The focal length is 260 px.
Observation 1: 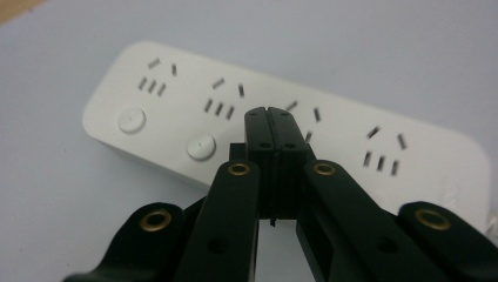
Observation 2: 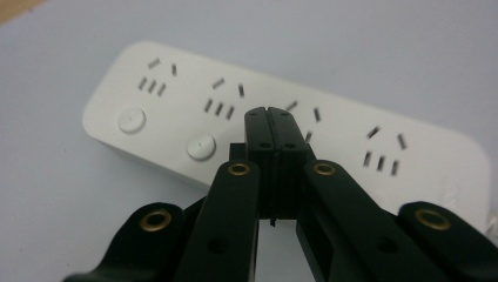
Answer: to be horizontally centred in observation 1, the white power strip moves right.
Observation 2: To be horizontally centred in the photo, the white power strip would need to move right.
